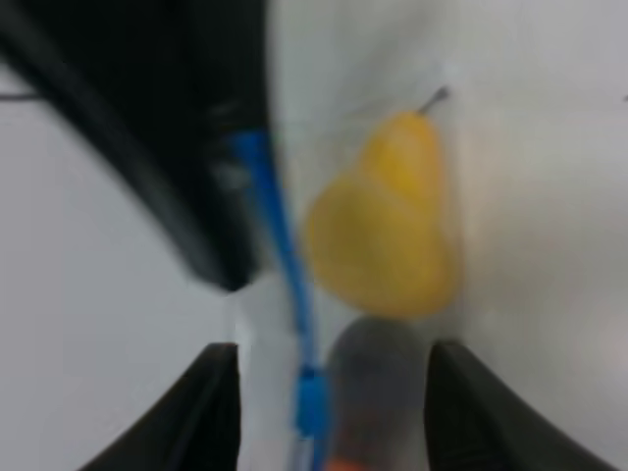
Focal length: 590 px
i need the depth for the point at [262, 183]
Report lengths in millimeters.
around 122 mm

i need the depth for the point at [160, 220]
Report lengths in millimeters.
around 124 mm

i need the depth for the point at [598, 79]
Report lengths in millimeters.
around 232 mm

i need the depth for the point at [395, 51]
Report lengths in millimeters.
around 312 mm

